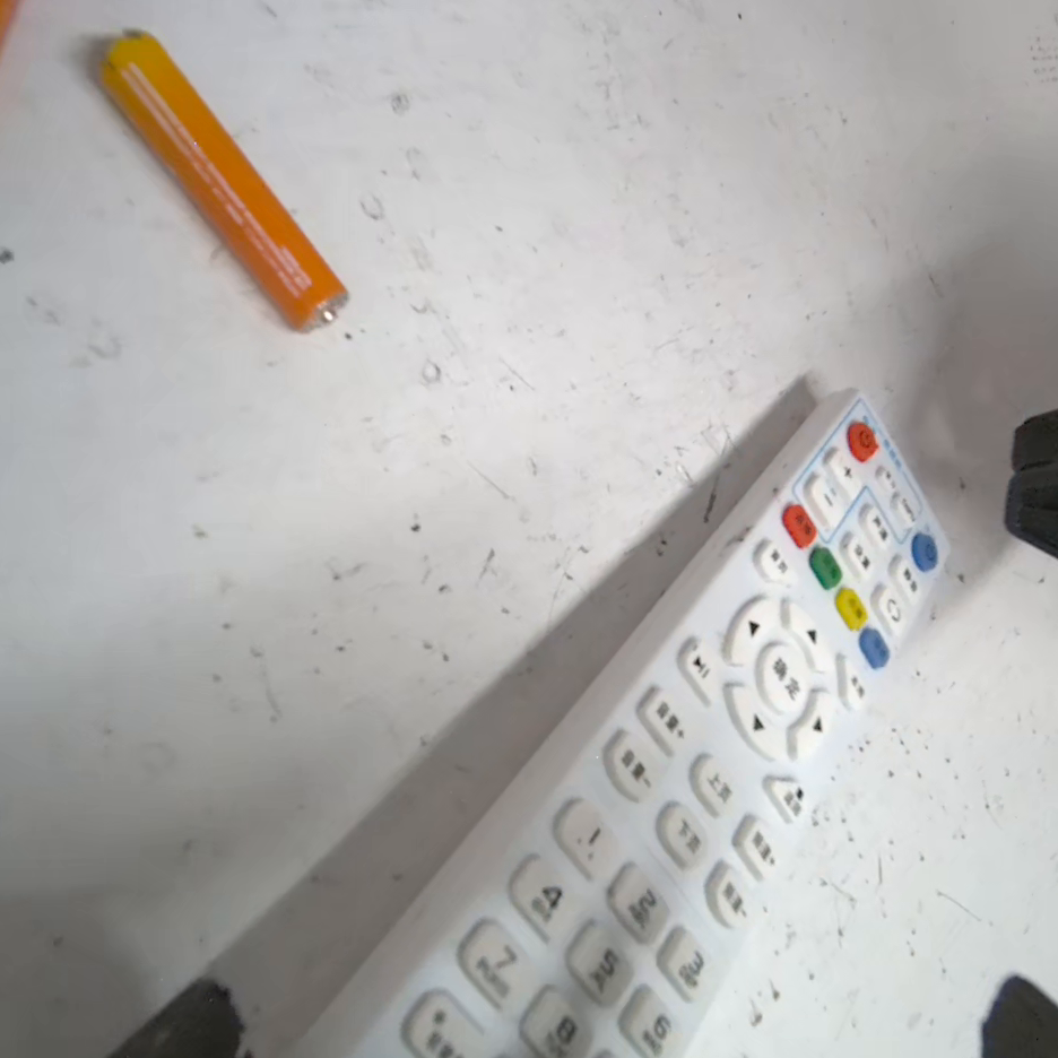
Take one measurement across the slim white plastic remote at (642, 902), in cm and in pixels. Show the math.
Real size ≈ 4.8 cm
Edge pixels: (507, 788), (724, 972)
Apparent size = √((724 − 507)² + (972 − 788)²) = 285 px
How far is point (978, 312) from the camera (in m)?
0.24
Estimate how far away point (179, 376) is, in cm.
11.5
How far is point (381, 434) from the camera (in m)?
0.13
